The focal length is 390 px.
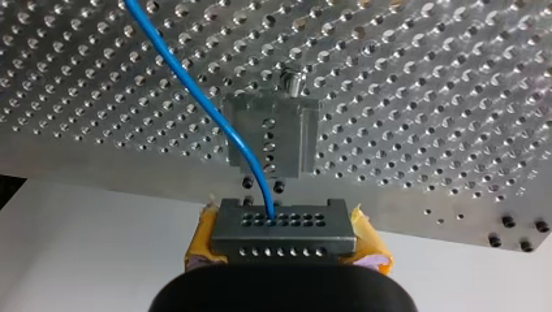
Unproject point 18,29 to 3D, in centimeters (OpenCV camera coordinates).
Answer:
(-19.6, -10.4, 29.6)

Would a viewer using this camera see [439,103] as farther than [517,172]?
No

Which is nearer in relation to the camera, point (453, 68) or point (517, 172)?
point (453, 68)

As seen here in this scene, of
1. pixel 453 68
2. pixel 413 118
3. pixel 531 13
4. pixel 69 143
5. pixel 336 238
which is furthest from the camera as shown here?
pixel 69 143

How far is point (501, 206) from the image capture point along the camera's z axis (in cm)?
34.9

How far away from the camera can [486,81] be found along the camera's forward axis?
273 mm

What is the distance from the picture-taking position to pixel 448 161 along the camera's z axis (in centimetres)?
32.4

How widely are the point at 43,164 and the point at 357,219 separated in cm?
37.3

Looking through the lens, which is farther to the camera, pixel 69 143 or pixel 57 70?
pixel 69 143

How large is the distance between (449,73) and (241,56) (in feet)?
0.482

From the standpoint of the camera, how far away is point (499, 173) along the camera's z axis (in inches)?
12.79

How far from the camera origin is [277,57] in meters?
0.282

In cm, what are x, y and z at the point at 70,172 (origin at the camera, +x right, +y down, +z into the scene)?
(-20.8, 0.5, 39.6)

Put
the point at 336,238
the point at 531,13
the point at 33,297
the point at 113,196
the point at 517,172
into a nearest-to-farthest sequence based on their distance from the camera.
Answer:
the point at 336,238
the point at 531,13
the point at 517,172
the point at 113,196
the point at 33,297

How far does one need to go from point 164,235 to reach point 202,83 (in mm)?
241

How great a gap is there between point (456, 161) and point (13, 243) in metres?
0.616

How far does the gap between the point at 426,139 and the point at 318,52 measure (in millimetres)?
113

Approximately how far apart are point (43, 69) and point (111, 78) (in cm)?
5.7

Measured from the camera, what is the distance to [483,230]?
0.373 meters

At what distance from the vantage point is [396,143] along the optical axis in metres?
0.319

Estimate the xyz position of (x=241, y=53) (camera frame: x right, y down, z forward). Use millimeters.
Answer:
(-26, -82, 284)

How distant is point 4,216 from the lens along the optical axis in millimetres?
581

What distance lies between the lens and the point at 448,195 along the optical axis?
13.75 inches
